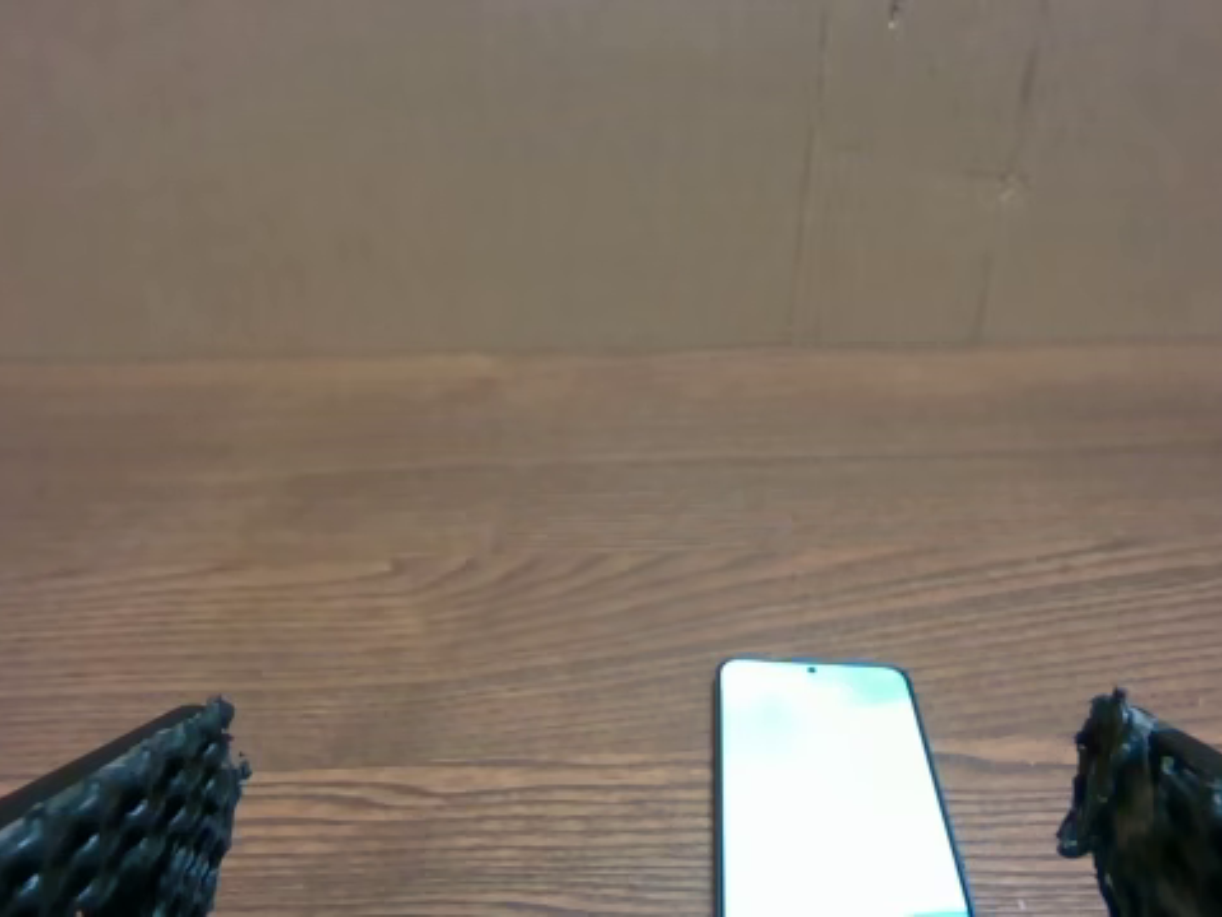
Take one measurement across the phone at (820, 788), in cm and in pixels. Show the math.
Physical size ≈ 7.6 cm
Endpoints: (716, 788), (938, 788)
Size in pixels = 938 - 716 = 222 px
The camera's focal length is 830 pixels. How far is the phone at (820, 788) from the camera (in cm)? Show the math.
Depth = focal length · physical size / size in pixels = 830 · 7.6 / 222 = 28.4 cm
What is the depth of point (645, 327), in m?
0.62
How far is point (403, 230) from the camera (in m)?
0.58
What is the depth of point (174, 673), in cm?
33.9
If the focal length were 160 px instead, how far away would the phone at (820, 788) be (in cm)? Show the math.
Depth = focal length · physical size / size in pixels = 160 · 7.6 / 222 = 5.5 cm
